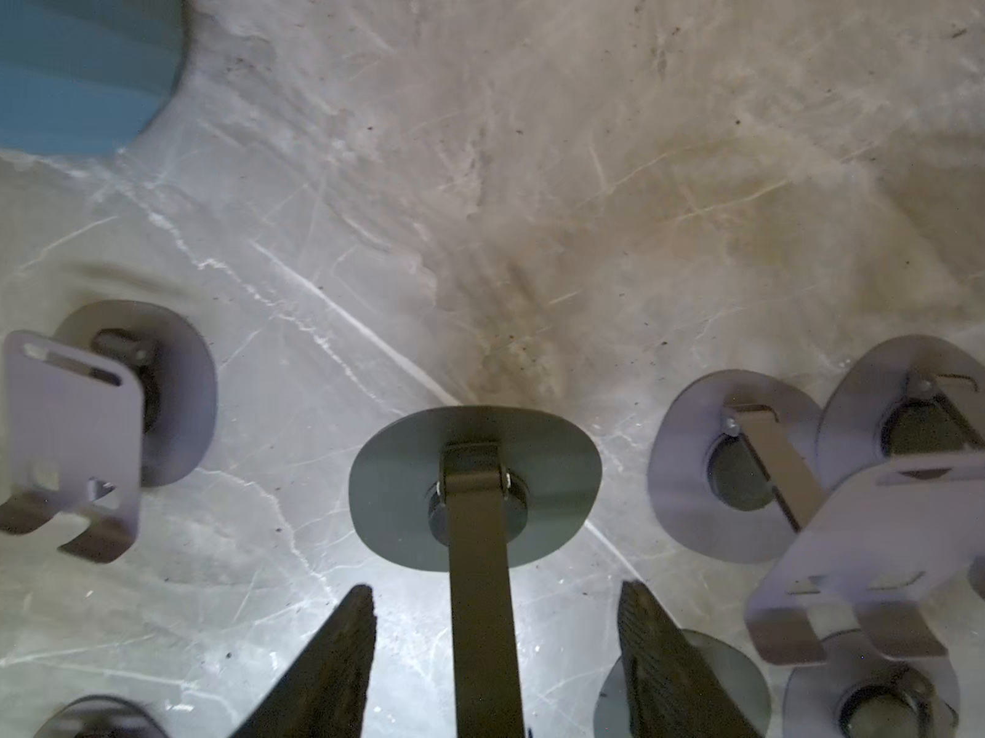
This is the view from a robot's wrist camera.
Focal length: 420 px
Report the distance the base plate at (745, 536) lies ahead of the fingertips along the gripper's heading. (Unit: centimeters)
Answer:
8.4 centimeters
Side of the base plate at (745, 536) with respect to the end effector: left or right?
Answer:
right
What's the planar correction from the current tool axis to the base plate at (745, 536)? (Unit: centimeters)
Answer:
right: 12.1 centimeters; down: 6.7 centimeters
